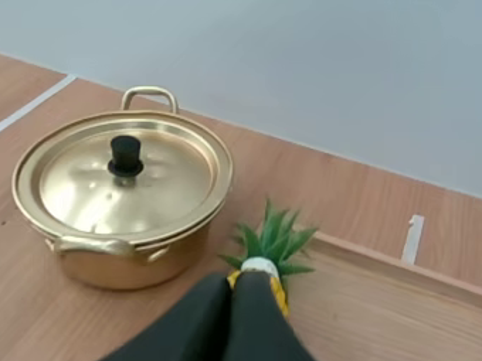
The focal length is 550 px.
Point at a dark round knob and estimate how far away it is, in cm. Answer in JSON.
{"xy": [125, 163], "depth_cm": 42.9}
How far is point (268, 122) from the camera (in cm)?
62.4
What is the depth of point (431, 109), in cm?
54.7
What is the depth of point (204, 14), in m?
0.575
